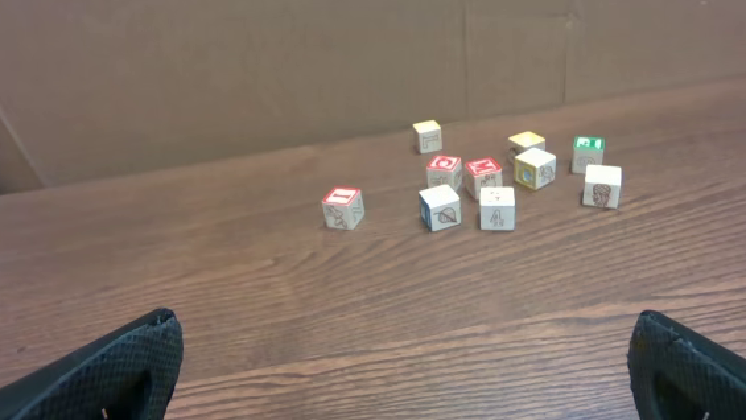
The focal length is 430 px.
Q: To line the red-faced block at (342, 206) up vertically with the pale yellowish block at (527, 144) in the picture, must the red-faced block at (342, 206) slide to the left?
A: no
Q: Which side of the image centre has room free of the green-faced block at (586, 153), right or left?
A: left
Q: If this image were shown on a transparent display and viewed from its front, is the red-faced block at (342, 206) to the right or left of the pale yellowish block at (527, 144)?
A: left
